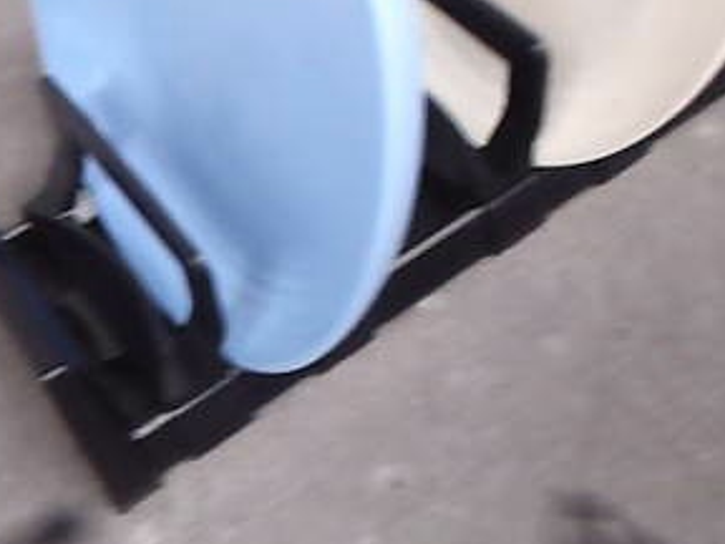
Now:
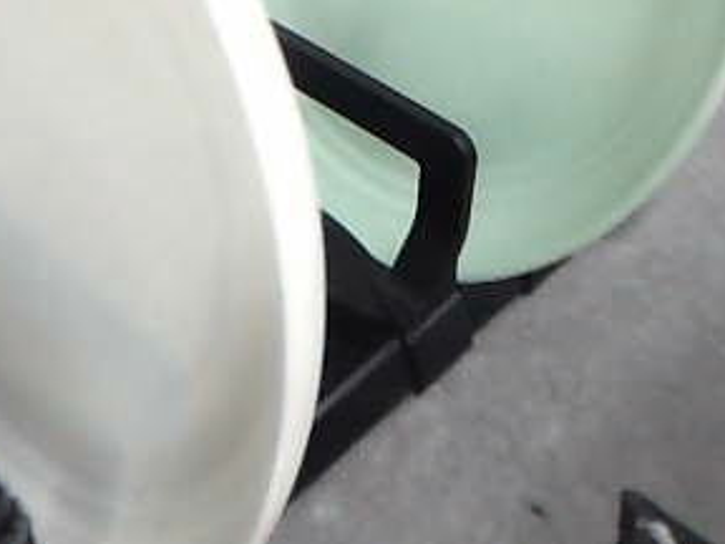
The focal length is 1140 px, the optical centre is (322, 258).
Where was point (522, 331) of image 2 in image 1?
out of view
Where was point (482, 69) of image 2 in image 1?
out of view
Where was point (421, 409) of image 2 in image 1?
out of view
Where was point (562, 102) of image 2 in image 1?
out of view
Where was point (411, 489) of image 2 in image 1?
out of view
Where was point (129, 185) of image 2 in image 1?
out of view
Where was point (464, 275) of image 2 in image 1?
out of view
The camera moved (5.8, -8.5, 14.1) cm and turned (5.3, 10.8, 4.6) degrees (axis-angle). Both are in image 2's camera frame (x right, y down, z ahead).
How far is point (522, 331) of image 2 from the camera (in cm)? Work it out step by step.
Same point in image 1: out of view, so can't triangulate
Depth by eye: about 35.4 cm
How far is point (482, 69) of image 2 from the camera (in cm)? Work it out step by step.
Same point in image 1: out of view, so can't triangulate
Depth by eye: about 34.4 cm
